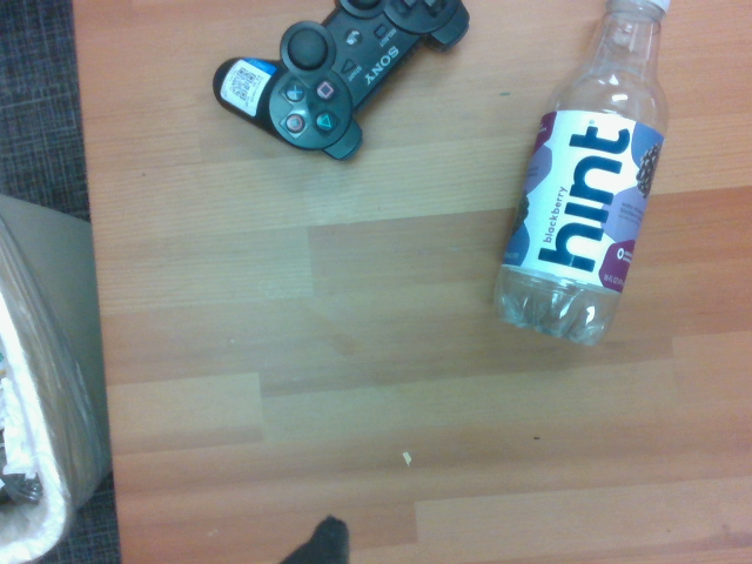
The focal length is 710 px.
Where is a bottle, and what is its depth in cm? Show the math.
Location: (576, 229)
Edge pixels: (534, 147), (651, 179)
Size in pixels = √((651 − 534)² + (179 − 147)²) = 121 px
Real size ≈ 6.2 cm
Distance = focal length × real size / size in pixels = 710 × 6.2 / 121 = 36.4 cm
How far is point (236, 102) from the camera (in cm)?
40.2
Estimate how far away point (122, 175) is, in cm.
42.5
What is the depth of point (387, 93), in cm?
42.4
